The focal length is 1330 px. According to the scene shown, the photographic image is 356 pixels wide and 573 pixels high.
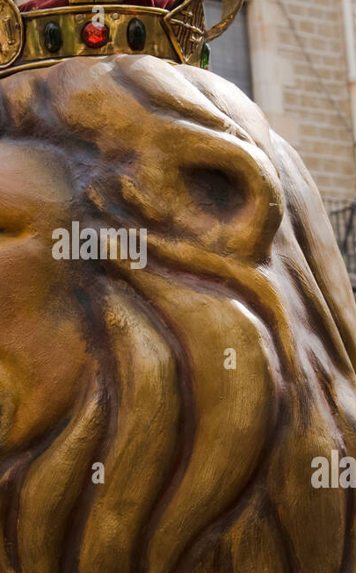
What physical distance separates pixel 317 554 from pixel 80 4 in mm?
811

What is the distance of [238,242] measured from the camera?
1.66 m

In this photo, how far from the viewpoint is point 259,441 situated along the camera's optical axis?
1.60 metres

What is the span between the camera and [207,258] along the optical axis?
1.65m

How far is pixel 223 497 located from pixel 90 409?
19cm

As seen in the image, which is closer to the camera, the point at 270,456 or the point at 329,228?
the point at 270,456

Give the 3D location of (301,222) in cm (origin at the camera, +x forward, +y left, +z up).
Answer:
(183, -17, 9)

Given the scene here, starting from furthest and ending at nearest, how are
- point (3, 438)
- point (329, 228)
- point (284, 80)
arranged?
point (284, 80)
point (329, 228)
point (3, 438)

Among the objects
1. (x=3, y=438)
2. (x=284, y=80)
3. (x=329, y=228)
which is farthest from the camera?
(x=284, y=80)

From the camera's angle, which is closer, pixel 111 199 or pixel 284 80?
pixel 111 199

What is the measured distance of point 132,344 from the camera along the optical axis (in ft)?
5.28

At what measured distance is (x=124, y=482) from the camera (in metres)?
1.59

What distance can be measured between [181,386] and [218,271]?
15 centimetres

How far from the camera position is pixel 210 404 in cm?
160

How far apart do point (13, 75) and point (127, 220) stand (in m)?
0.30

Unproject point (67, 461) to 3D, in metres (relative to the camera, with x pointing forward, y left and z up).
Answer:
(1.59, 0.13, -0.21)

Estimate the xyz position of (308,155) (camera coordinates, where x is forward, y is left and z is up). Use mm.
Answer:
(13813, -1333, 1350)

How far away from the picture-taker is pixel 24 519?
1585mm

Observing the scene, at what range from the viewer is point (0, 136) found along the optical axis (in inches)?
70.6

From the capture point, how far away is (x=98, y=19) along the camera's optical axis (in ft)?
6.06

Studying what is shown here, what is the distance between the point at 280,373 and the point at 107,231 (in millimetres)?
276

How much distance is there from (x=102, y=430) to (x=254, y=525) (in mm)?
218
